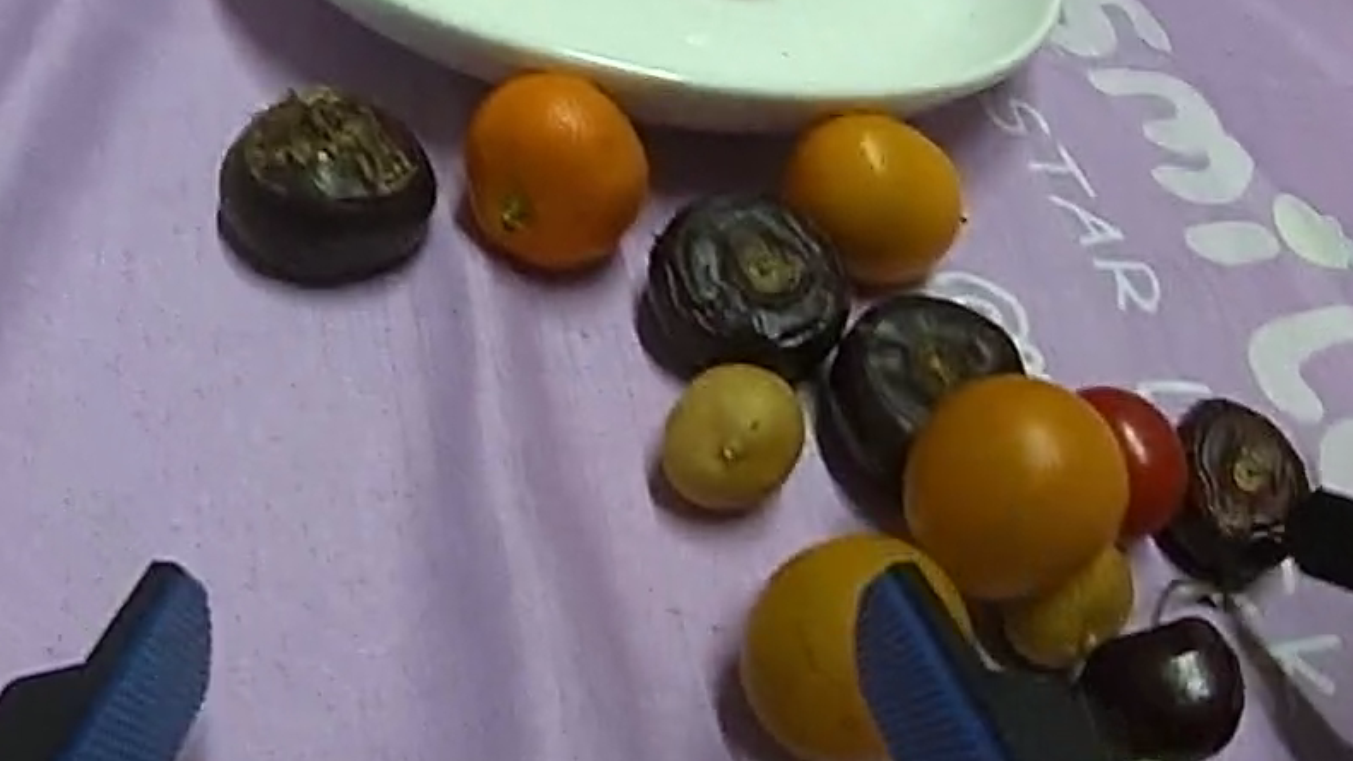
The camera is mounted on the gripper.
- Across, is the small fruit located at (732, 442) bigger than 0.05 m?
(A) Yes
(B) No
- (B)
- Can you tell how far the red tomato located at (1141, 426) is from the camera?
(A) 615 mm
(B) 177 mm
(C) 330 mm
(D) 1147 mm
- (B)
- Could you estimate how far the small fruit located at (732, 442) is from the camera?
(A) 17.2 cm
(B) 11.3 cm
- (A)
